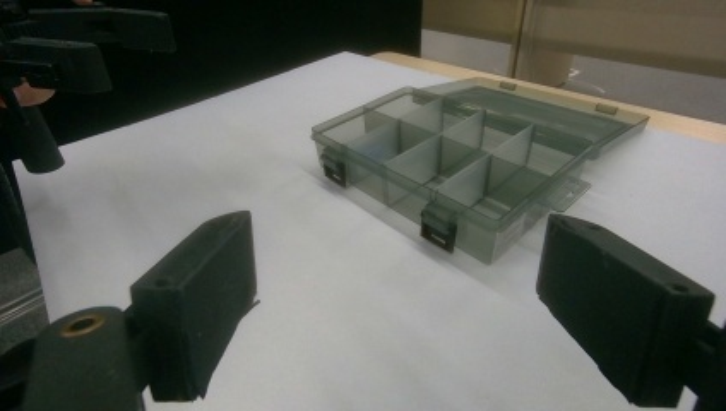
How far into the scene is the point at (565, 153), counting from the camera? Answer in metres. -> About 0.299 m
How far do you reckon the point at (565, 153) is from the point at (291, 166)? Answer in metres. -> About 0.244 m
Let me know the depth of the point at (637, 81). Answer in metres. -> About 1.732 m
